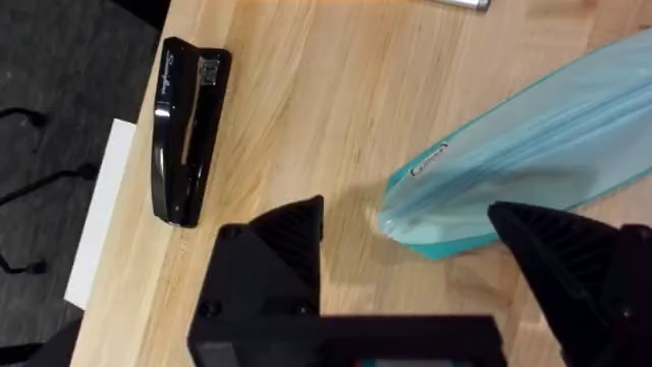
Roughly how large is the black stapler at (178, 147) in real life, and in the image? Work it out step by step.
Physical size ~ 16.6 cm
Edge pixels: (164, 221), (197, 48)
Size in pixels = sqrt((197 - 164)**2 + (221 - 48)**2) = 176 px
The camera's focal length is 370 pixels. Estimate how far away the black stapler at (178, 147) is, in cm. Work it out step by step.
Distance = focal length * physical size / size in pixels = 370 * 16.6 / 176 = 34.9 cm
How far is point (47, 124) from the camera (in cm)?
174.6
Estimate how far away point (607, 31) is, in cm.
27.5
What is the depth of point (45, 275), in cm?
165.0
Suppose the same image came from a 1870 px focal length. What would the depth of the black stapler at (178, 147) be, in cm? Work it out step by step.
Distance = focal length * physical size / size in pixels = 1870 * 16.6 / 176 = 176.4 cm
